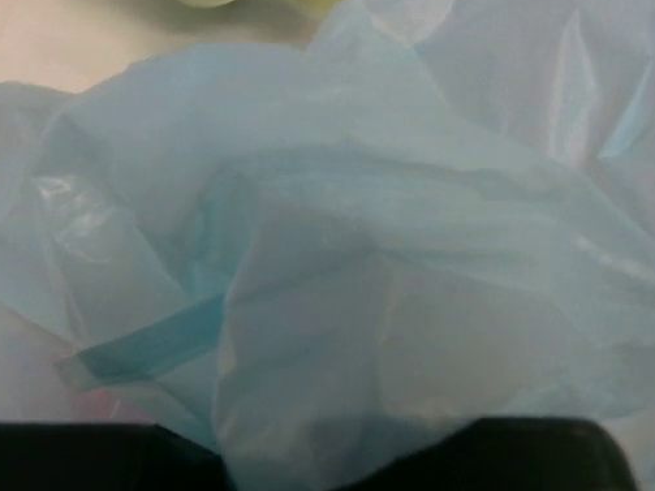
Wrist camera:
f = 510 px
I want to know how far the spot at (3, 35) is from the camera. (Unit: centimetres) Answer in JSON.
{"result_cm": 25.1}

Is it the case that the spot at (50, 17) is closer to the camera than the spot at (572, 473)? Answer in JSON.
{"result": false}

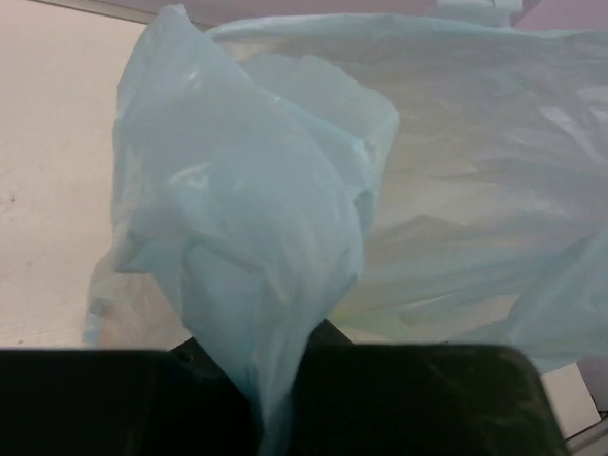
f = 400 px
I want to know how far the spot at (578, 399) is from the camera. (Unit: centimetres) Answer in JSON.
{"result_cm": 66.8}

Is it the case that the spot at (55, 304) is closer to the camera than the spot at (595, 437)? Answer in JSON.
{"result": true}

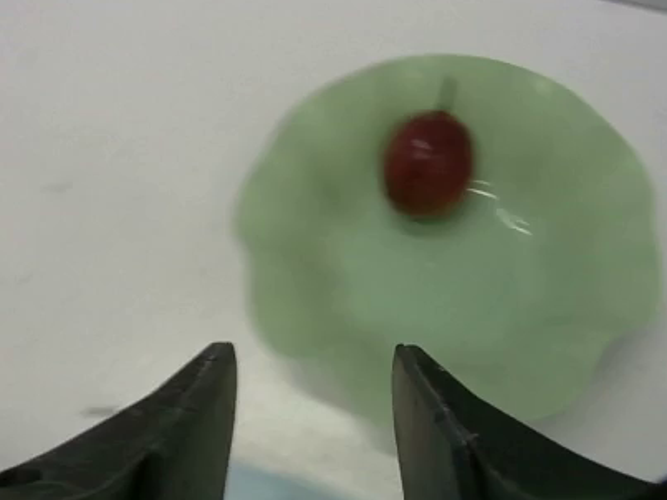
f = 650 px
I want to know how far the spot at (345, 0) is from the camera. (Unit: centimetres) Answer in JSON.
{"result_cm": 48.0}

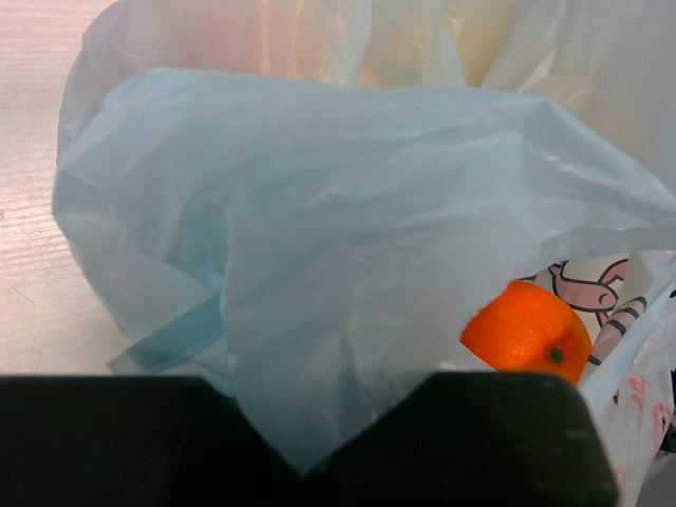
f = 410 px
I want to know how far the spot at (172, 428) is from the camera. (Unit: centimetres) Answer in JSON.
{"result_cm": 3.7}

